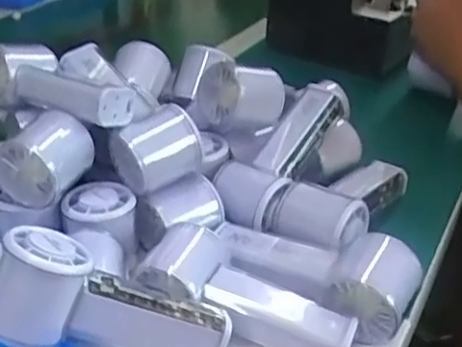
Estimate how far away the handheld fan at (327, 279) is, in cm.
47.6
